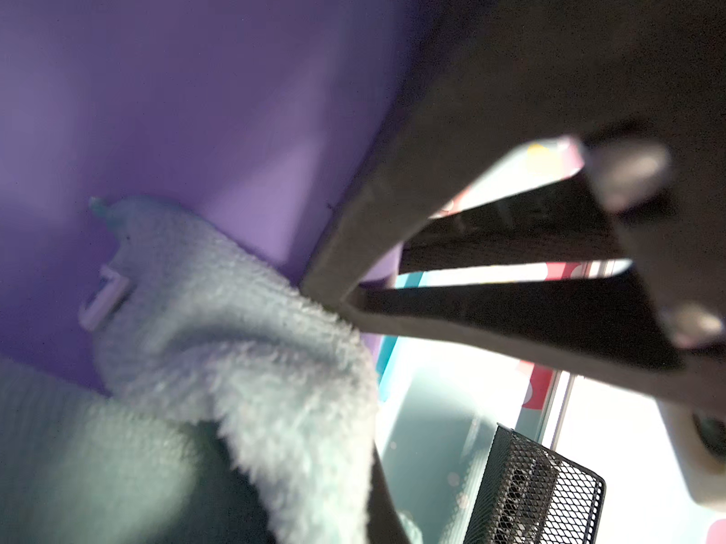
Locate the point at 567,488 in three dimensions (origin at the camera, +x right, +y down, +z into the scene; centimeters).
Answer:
(21.1, 21.1, 34.8)

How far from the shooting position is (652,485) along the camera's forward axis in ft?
1.641

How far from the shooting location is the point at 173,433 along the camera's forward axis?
0.205 ft

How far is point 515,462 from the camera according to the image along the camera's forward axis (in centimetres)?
36.2

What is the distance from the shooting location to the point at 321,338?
0.232 feet

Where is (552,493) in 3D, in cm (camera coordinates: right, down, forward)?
(19.8, 21.8, 35.0)

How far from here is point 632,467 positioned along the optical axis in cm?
50.8

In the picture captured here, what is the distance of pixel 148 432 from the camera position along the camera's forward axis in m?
0.062

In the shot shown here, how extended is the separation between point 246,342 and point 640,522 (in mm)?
678

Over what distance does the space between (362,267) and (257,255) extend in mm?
26

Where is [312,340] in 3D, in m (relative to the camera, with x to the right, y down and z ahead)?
(-0.012, 0.015, 0.070)

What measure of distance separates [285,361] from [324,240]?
25 millimetres

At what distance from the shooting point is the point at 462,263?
0.262 ft

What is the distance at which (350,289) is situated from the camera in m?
0.066

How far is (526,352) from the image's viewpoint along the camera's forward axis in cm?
6.5

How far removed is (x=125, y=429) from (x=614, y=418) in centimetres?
66.8

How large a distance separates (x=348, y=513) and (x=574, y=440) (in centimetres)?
60.5
